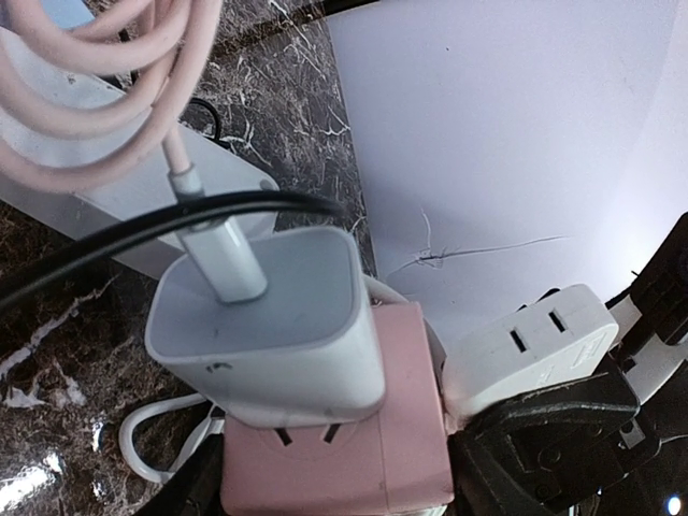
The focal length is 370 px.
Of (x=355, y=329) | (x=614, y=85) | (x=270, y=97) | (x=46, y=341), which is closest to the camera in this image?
(x=355, y=329)

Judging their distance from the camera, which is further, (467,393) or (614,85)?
(614,85)

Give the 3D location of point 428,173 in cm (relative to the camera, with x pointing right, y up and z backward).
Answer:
(19.1, 17.6, -72.2)

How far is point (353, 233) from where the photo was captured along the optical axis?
598mm

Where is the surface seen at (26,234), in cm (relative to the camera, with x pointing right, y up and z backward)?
(-14.0, 1.1, -12.6)

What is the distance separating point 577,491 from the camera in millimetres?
114

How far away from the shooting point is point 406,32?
681mm

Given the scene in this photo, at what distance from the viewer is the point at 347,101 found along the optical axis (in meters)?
0.741

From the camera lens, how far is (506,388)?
8.5 cm

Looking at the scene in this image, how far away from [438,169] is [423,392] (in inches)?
27.21

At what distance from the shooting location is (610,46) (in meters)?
0.537

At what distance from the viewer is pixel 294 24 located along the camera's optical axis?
474 mm

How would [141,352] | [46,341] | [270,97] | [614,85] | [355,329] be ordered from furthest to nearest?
[614,85] → [270,97] → [141,352] → [46,341] → [355,329]

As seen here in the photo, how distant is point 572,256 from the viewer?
0.657m

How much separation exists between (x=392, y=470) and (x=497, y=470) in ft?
0.079

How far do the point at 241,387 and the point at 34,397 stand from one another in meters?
0.131

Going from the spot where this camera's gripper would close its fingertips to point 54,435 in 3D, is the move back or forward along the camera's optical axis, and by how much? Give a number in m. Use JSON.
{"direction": "forward", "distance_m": 0.029}

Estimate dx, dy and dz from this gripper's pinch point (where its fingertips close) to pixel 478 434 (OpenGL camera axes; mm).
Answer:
(39, 4, 0)

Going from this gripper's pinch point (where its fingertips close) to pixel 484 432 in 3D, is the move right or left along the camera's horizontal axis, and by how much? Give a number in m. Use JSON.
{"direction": "right", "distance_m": 0.040}

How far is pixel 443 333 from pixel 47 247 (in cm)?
75.5

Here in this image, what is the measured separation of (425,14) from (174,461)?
859mm

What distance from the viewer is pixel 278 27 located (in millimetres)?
421

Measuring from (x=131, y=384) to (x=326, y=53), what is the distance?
639 millimetres

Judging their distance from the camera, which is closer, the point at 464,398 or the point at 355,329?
the point at 355,329

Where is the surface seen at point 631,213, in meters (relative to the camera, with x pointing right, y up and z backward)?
(0.620, 0.098, -0.594)

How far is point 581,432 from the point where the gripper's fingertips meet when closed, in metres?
0.099
